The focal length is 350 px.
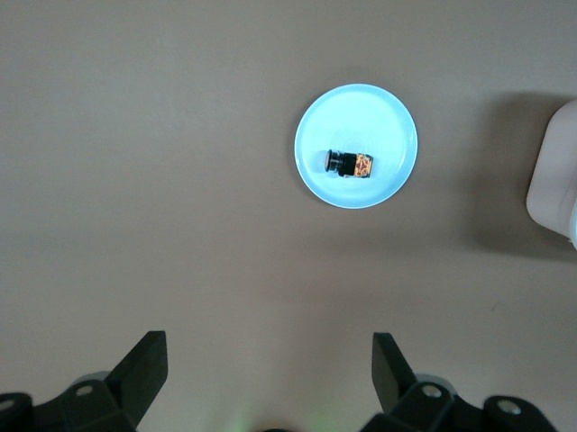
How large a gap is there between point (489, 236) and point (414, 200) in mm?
144

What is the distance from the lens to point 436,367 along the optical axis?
0.632 m

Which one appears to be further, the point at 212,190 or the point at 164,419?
the point at 164,419

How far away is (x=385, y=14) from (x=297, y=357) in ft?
1.895

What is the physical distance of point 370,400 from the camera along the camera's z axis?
64.9 cm

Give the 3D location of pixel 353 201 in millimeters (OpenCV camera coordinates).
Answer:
(99, -30, 553)

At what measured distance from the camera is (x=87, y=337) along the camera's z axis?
24.67 inches

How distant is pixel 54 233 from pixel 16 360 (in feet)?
0.871

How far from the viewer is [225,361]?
0.634 metres

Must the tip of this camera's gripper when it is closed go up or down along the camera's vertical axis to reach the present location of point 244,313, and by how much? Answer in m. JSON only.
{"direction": "down", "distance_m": 0.102}

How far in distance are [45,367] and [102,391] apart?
2.303 ft

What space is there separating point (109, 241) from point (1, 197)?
18.7 centimetres

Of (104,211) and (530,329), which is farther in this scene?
(530,329)

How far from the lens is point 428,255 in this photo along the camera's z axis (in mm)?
584

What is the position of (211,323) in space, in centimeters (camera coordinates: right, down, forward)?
(-14.2, 18.4, 61.8)

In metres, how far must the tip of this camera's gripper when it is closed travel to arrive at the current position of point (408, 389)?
0.073

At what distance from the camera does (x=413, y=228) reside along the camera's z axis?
575 millimetres

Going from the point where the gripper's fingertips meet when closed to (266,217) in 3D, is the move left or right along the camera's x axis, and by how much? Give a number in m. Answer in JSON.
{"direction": "left", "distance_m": 0.031}

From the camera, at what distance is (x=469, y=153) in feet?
1.794

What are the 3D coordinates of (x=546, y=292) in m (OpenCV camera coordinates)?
(0.440, 0.126, 0.597)

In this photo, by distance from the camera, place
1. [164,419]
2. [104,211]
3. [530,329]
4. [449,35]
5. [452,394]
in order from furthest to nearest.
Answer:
[164,419]
[530,329]
[104,211]
[449,35]
[452,394]

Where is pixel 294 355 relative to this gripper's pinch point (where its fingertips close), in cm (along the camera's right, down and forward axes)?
(1.6, 18.2, 46.5)

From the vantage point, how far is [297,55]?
51.8cm

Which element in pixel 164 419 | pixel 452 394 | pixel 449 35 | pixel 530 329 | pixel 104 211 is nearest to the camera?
pixel 452 394

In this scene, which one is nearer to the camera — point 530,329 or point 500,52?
point 500,52

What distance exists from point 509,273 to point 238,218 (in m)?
0.468

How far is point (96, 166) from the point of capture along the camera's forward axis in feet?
1.829
